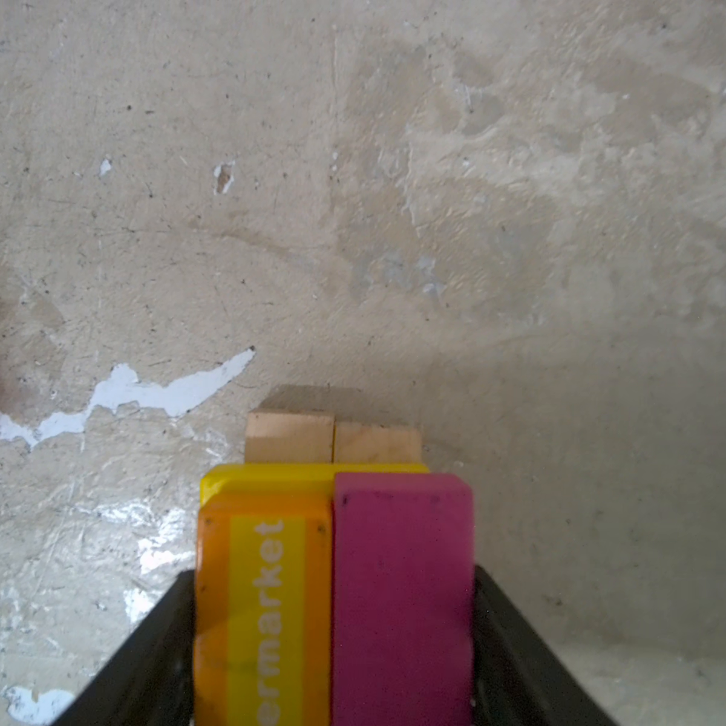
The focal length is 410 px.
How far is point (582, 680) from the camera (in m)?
0.126
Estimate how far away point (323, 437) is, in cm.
11.4
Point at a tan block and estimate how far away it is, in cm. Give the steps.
Location: (290, 437)
Opposite edges: (245, 436), (333, 436)
Size in the image = 333 - 245 = 88 px
Physical size ≈ 2.4 cm
Distance from the camera = focal length × physical size / size in the image = 410 × 2.4 / 88 = 11.2 cm
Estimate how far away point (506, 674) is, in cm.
7.4
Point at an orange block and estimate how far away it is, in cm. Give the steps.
Location: (265, 535)
Opposite edges: (196, 608), (330, 610)
Size in the image = √((330 - 196)² + (610 - 608)²) = 134 px
Physical size ≈ 2.7 cm
Distance from the camera = focal length × physical size / size in the image = 410 × 2.7 / 134 = 8.3 cm
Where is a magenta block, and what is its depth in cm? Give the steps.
Location: (403, 518)
Opposite edges: (333, 599), (472, 601)
Size in the image = √((472 - 333)² + (601 - 599)²) = 139 px
Physical size ≈ 2.8 cm
Distance from the camera = focal length × physical size / size in the image = 410 × 2.8 / 139 = 8.3 cm
